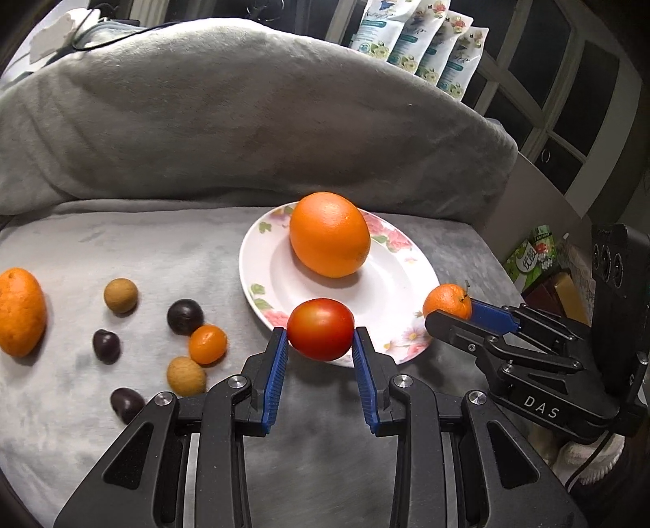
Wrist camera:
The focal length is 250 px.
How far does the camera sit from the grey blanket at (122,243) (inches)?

Depth: 7.3 in.

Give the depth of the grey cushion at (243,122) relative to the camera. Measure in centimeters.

I'd say 19.1 cm.

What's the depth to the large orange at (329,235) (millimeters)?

Its depth is about 189 mm.

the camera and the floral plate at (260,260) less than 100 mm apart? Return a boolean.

false

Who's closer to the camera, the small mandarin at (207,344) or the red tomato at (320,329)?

Looks like the red tomato.

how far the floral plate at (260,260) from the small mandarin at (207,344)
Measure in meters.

That's roughly 0.080 m.

